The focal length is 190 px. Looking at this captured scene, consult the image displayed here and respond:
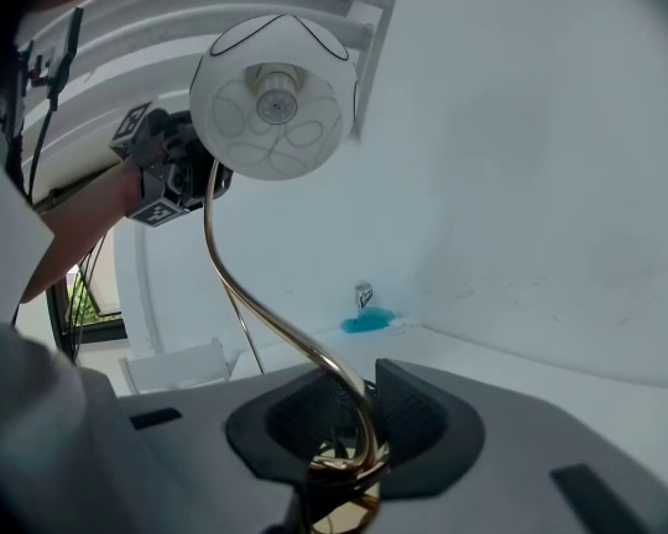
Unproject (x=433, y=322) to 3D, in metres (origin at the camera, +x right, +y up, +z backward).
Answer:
(0.314, -0.177, -0.528)

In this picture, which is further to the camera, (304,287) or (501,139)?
(304,287)

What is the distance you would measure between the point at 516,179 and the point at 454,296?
325 millimetres

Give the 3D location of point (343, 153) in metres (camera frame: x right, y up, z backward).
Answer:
(0.033, 0.521, -0.785)

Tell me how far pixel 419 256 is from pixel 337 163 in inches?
21.46

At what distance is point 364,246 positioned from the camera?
2.545ft

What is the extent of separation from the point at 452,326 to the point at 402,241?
1.071 ft

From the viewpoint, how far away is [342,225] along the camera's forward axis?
75.7 centimetres

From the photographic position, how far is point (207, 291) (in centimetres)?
59.5

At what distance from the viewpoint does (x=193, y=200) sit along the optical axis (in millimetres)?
214

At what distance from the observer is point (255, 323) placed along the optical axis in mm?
621

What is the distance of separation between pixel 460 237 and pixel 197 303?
0.839m

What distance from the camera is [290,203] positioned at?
0.704m

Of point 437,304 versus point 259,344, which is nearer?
point 437,304

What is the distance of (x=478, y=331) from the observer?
37.7 centimetres

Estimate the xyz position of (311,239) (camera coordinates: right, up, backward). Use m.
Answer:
(-0.089, 0.108, -0.720)

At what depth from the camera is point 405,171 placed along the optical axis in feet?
1.796

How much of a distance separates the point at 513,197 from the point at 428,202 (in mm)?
244

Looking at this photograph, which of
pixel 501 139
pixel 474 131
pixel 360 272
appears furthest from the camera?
pixel 360 272

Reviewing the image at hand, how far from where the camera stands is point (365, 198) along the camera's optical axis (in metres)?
0.794

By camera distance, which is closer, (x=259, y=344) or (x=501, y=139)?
(x=501, y=139)

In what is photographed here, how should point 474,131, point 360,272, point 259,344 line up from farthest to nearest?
point 360,272 → point 259,344 → point 474,131

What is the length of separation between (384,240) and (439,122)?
458mm
